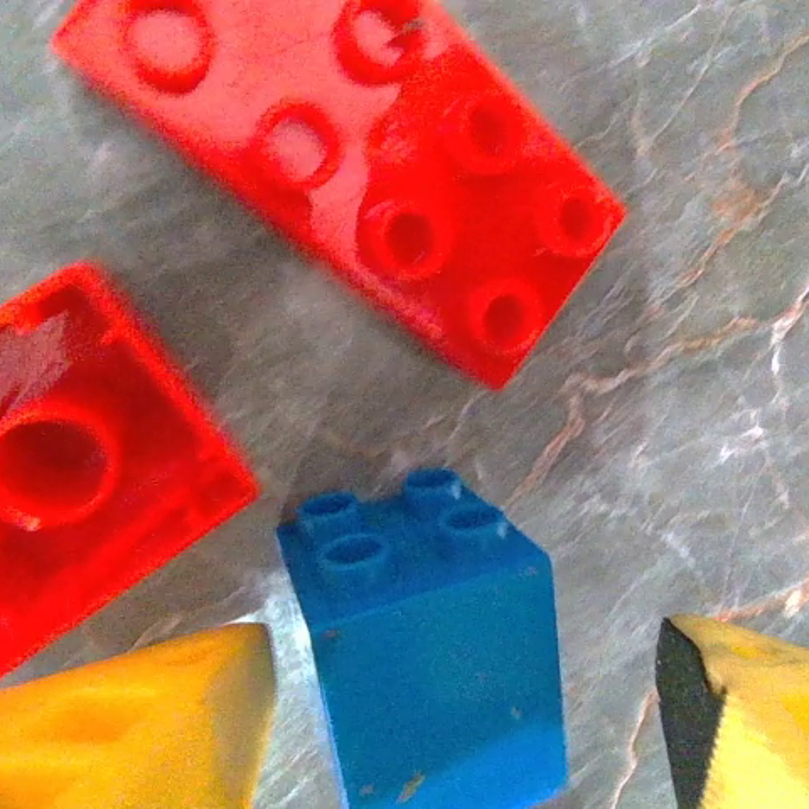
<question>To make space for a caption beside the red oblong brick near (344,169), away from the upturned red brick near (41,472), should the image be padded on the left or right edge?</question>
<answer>right</answer>
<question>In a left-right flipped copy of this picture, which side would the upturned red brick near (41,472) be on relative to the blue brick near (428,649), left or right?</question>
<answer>right</answer>
